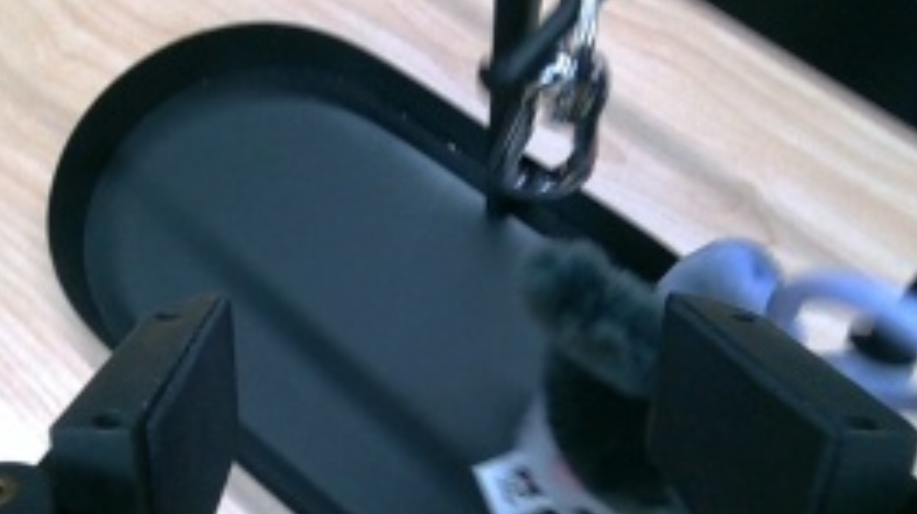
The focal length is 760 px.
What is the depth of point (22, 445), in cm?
29.7
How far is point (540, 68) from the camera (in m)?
0.12
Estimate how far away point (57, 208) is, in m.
0.30
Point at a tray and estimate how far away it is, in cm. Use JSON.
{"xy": [267, 173], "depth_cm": 32.1}
